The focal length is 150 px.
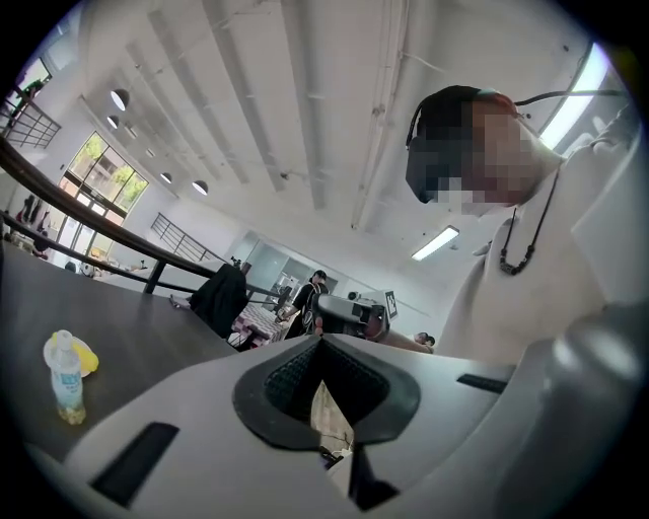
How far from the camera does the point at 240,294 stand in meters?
1.068

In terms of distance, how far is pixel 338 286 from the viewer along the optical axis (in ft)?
13.488

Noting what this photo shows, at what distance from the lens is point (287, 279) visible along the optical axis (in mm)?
4700

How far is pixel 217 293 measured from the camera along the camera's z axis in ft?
3.117

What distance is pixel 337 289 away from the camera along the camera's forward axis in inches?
160.33

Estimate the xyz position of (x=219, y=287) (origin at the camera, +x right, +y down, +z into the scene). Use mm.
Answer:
(-742, 198, 973)

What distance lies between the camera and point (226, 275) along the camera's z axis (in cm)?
103.1

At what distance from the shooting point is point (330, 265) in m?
4.050

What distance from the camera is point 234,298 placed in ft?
3.343

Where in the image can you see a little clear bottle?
[64, 380]

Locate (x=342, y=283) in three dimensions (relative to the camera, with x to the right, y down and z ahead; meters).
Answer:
(0.521, 0.632, 4.068)
